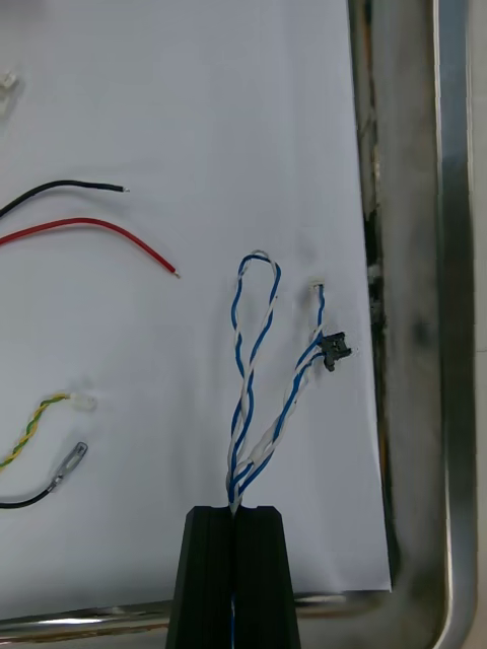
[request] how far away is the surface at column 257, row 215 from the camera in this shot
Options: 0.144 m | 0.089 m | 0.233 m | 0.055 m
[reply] 0.144 m
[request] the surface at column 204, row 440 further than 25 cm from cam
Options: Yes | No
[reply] No
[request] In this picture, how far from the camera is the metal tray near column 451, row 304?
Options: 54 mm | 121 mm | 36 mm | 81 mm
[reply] 121 mm
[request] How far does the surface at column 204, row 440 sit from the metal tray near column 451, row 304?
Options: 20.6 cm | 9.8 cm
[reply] 9.8 cm
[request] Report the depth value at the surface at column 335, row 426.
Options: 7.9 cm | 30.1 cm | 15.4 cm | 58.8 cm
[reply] 15.4 cm
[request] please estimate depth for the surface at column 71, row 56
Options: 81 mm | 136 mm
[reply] 136 mm
